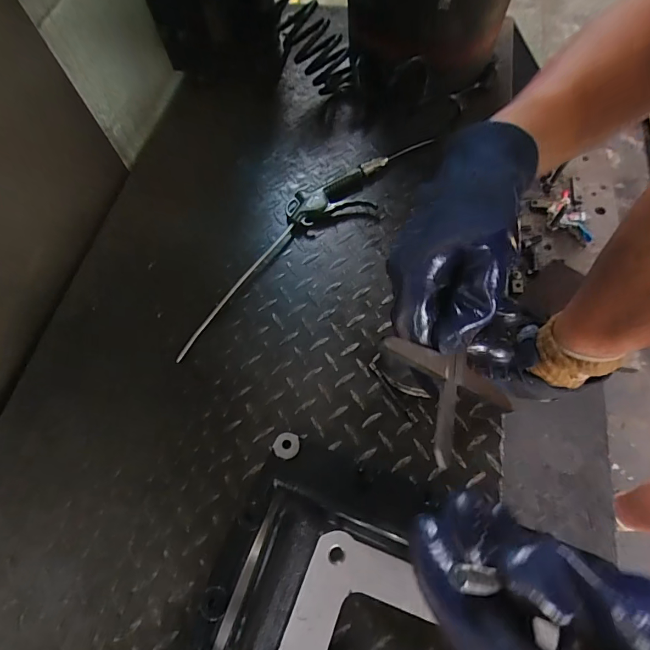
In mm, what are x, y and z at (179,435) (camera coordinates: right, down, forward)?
(-179, 135, 476)

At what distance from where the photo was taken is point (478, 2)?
57.7 cm

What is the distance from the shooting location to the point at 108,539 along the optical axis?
1.423 ft

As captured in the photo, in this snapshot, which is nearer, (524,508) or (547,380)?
(547,380)

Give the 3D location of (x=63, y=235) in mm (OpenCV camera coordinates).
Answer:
(-401, -137, 594)

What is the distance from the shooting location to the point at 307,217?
0.589 meters

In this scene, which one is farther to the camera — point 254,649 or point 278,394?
point 278,394

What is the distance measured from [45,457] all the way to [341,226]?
49.8 cm

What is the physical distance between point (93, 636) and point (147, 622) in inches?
2.26

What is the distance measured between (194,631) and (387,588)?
28.4 centimetres

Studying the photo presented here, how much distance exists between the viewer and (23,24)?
0.478m

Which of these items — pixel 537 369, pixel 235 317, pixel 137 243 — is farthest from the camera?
pixel 137 243

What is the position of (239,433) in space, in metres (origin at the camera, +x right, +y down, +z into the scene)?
(-0.106, 0.134, 0.476)

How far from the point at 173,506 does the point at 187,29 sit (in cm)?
78.1

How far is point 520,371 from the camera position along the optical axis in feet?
1.346

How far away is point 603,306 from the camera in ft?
0.990

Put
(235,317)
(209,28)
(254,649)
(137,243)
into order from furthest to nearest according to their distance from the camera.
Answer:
1. (209,28)
2. (137,243)
3. (235,317)
4. (254,649)

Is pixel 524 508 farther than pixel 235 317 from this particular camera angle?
Yes

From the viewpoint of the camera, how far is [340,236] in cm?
59.2

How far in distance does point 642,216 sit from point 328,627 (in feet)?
1.008

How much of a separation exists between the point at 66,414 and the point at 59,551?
0.152m

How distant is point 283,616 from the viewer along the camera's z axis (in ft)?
0.682

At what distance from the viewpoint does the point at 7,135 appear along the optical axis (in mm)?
500
